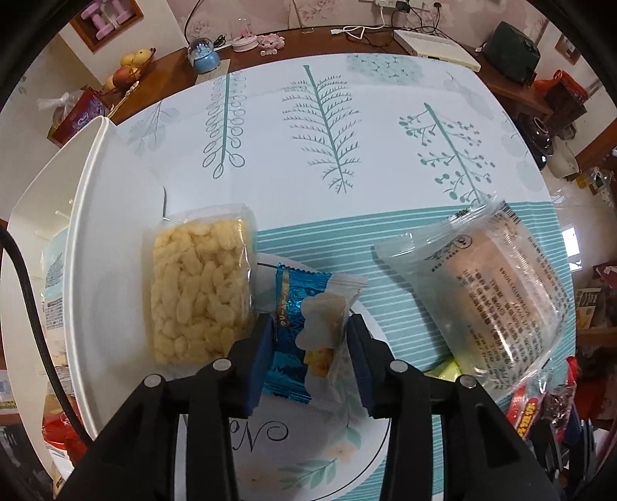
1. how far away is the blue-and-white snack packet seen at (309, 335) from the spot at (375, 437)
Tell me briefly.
About 8.8 cm, straight-line.
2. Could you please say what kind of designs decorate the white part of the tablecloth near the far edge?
It is decorated with leafy sprigs and branches in blue-green tones.
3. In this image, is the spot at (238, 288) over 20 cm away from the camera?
No
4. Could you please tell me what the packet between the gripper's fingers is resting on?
It is resting on the patterned cloth that covers the table.
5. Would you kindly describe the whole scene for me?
A black two-fingered gripper is reaching over a table where several packaged food items are laid out, with a large white container at the left. Behind the table is a brown wooden surface holding small ornaments, cables and other household items.
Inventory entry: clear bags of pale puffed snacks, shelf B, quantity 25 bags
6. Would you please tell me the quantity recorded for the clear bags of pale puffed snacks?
The recorded quantity is 25 bags.
